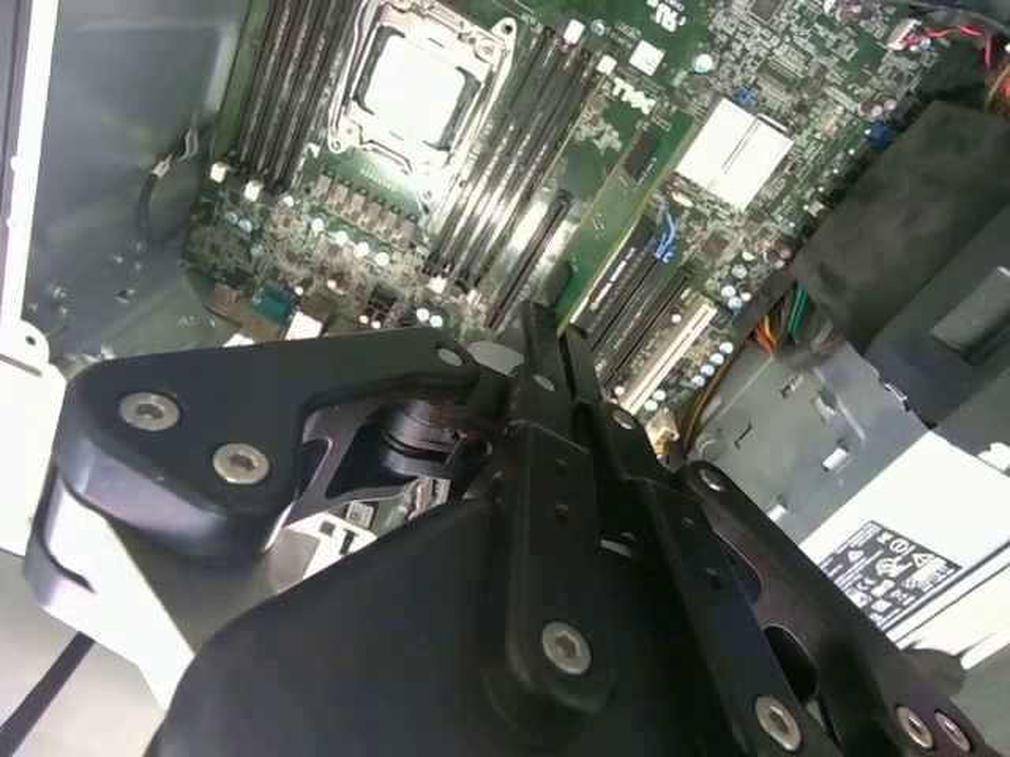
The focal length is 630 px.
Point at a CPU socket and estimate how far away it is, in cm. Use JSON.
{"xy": [422, 78], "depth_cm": 31.3}
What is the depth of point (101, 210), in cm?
28.0
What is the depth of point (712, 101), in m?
0.313
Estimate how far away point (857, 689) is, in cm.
8.6
